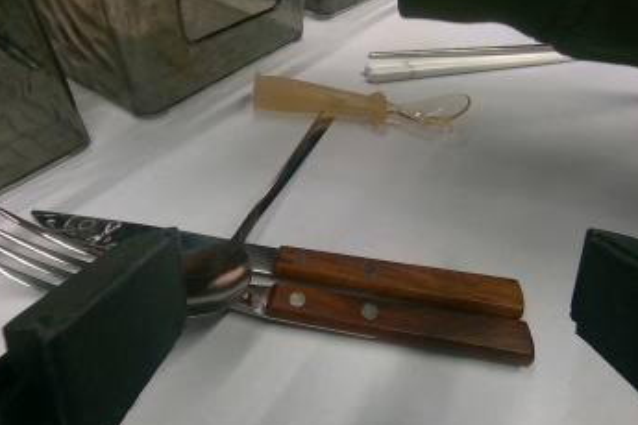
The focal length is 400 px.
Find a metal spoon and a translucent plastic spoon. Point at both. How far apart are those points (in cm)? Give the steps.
Metal spoon: pixel (219, 270), depth: about 13.7 cm
Translucent plastic spoon: pixel (357, 102), depth: about 24.1 cm
Difference across the image: about 10.1 cm
Depth difference = 24.1 - 13.7 = 10.4 cm
Straight-line distance = sqrt(difference across the image^2 + depth difference^2) = sqrt(10.1^2 + 10.4^2) = 14.5 cm
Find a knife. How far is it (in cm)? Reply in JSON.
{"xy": [394, 278], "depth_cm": 15.6}
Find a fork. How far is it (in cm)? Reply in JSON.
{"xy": [32, 242], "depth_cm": 15.6}
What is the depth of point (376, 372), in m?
0.142
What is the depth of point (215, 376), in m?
0.135
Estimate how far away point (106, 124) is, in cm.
21.5
